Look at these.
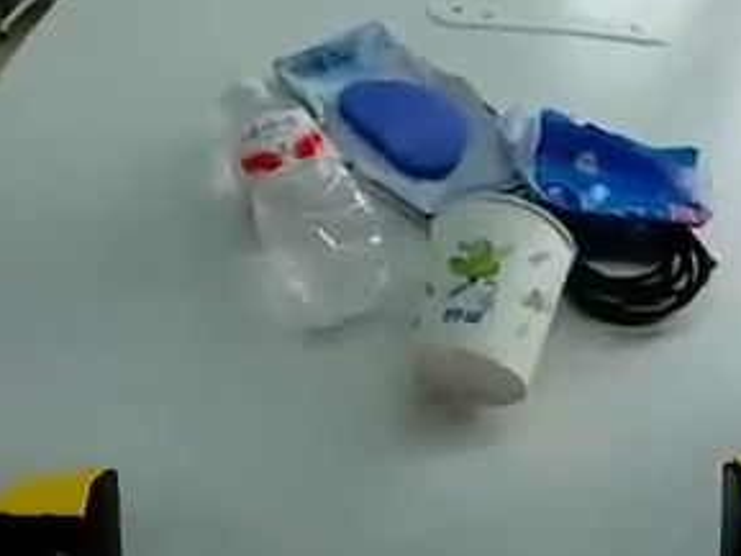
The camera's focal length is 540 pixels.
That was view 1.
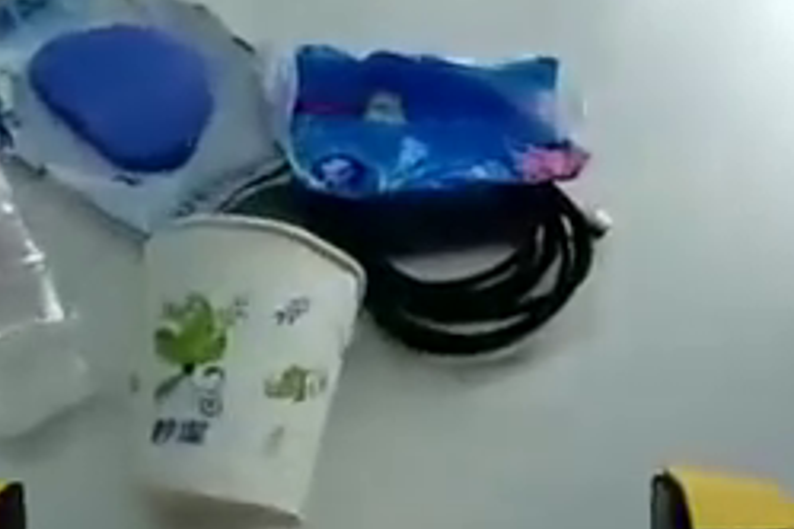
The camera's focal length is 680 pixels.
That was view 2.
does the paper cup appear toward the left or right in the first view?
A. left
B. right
B
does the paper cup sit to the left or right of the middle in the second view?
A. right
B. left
B
